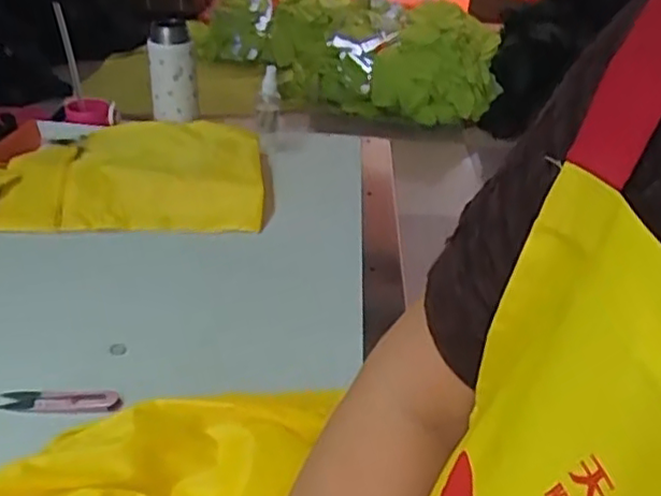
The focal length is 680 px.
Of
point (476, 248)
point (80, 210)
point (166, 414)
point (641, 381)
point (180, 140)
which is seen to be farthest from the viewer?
point (180, 140)

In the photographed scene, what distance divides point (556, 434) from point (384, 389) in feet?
0.534

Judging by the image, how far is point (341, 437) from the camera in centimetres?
37.0

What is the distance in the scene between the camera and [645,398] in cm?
19.1

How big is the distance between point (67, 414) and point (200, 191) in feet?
1.206

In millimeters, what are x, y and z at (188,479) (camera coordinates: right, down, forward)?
(-95, 156, 462)

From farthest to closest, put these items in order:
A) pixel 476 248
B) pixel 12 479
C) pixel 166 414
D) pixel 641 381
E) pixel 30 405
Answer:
pixel 30 405, pixel 166 414, pixel 12 479, pixel 476 248, pixel 641 381

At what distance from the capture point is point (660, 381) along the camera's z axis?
7.45 inches

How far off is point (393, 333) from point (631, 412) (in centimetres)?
19.8

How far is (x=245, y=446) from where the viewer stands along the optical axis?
1.549 ft

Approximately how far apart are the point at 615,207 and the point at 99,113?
38.88 inches

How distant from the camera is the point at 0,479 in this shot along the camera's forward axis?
42.6 cm

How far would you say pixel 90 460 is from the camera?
446 millimetres

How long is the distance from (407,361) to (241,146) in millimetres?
710

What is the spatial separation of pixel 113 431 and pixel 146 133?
0.614 metres

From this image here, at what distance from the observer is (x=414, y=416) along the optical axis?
360 millimetres

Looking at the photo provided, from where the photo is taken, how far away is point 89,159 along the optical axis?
940mm

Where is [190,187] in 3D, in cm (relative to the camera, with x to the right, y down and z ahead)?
(-18.2, -7.9, 89.2)

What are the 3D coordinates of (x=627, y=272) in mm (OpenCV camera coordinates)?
(92, 8, 210)

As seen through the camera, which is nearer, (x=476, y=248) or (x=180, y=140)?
(x=476, y=248)

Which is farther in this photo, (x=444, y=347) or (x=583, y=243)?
(x=444, y=347)

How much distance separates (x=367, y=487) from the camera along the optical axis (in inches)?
13.97

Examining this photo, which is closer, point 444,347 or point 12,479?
point 444,347
